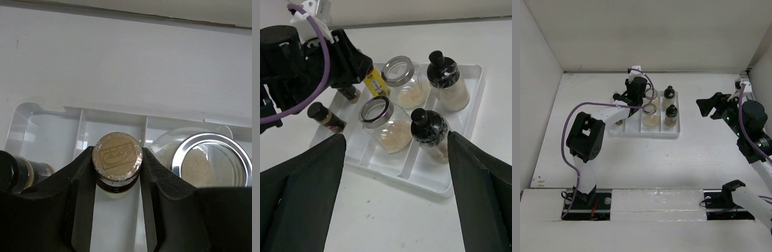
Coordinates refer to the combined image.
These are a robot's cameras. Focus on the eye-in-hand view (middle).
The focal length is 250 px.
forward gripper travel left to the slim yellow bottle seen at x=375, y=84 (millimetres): 296
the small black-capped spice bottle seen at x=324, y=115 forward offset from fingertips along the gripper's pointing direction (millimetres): 251
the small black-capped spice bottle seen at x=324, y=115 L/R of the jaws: left
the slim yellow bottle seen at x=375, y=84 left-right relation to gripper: left
